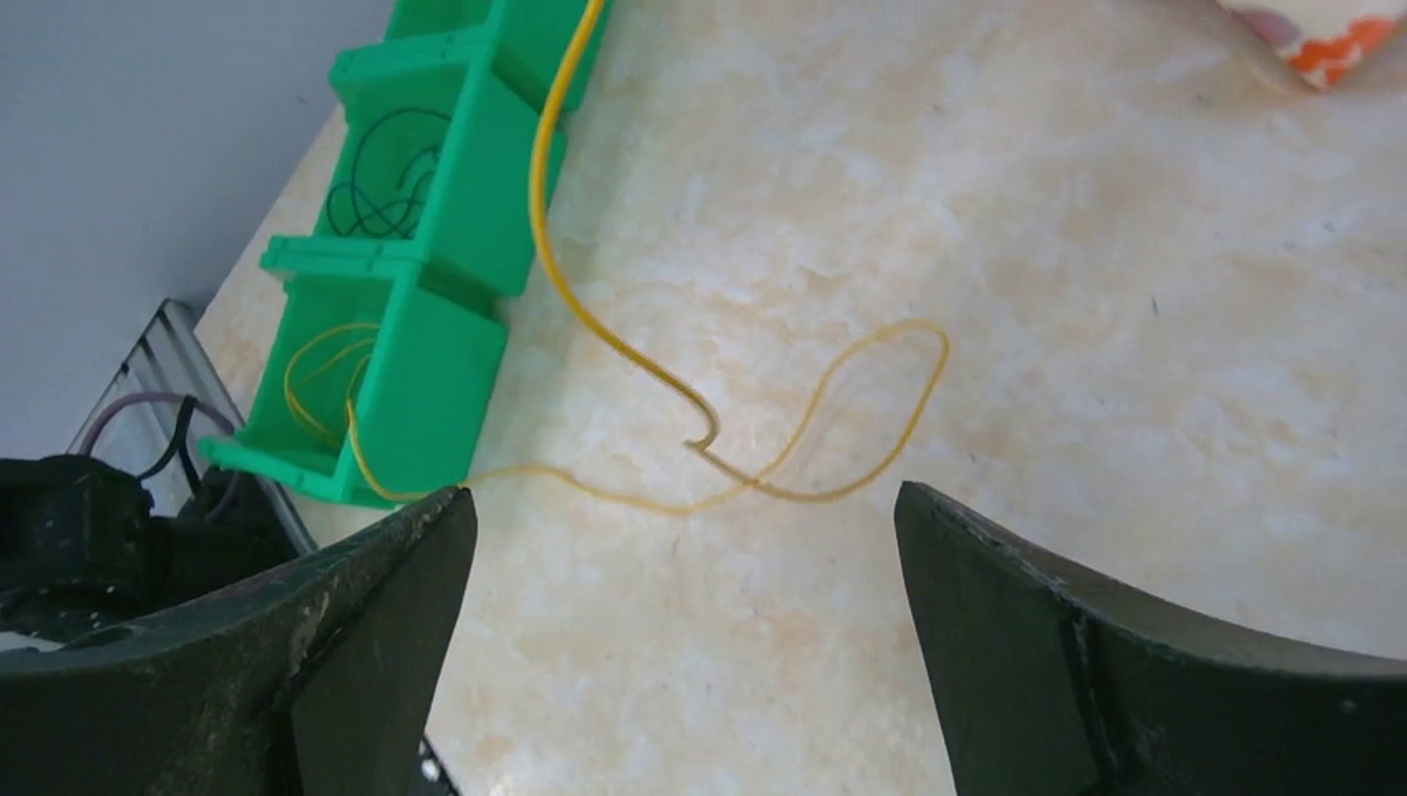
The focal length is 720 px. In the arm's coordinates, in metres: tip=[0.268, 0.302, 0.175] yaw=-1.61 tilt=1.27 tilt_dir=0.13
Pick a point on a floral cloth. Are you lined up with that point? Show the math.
Floral cloth: at (1316, 48)
Where the gripper would land, going straight down: (878, 582)
Offset right in the picture ≈ 0.170 m
Offset up in the picture ≈ 0.163 m
Picture right, in the arm's axes = (cos(yaw), sin(yaw)) = (cos(-1.61), sin(-1.61)) = (-0.039, -0.999)
Picture up, in the arm's axes = (-sin(yaw), cos(yaw)) = (0.999, -0.039)
Move = offset right * picture right + offset up * picture up = 0.170 * (-0.039, -0.999) + 0.163 * (0.999, -0.039) = (0.156, -0.176) m
New position = tip + move = (0.268, 0.302) + (0.156, -0.176) = (0.424, 0.126) m
Length of the move = sqrt(0.156^2 + (-0.176)^2) = 0.235 m
Lined up (within 0.02 m)? 0.235 >= 0.02, so no
